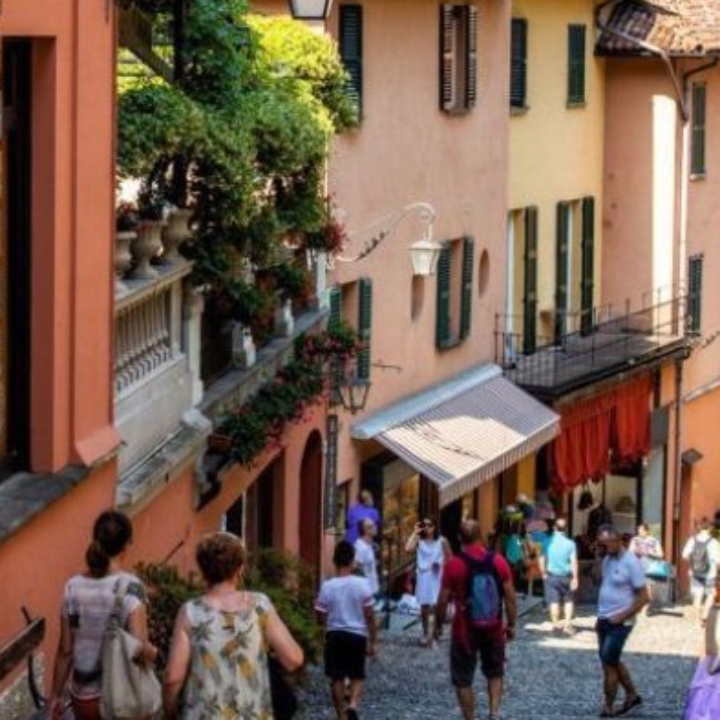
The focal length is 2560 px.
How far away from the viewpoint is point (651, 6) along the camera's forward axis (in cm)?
4309

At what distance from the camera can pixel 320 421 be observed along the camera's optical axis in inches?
1056

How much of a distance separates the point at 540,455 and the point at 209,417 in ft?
68.6

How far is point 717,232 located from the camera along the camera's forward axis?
150 ft

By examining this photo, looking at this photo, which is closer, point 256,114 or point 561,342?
point 256,114

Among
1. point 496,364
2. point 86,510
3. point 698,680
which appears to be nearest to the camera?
point 698,680

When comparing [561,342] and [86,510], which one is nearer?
[86,510]

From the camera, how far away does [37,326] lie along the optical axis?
13222mm

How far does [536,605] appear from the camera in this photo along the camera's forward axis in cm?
3297

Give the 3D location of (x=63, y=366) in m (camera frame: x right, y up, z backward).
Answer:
(-1.56, -0.03, -13.43)

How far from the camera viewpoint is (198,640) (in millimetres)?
9104

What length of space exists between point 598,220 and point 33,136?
30.5 m

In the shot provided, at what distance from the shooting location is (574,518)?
1637 inches

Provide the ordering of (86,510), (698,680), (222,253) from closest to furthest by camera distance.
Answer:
(698,680)
(86,510)
(222,253)

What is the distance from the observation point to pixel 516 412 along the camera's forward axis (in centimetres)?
3531

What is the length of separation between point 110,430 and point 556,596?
15.2 m

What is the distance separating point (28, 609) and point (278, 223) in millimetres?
8345

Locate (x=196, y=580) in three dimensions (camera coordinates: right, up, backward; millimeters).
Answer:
(-931, -1254, -14577)

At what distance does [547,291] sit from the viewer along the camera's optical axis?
40.2 m

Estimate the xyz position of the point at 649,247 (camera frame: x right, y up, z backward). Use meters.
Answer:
(4.86, 1.89, -43.06)

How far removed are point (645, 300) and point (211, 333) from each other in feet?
78.5

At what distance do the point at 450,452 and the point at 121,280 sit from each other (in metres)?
16.5

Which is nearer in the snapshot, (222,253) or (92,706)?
(92,706)
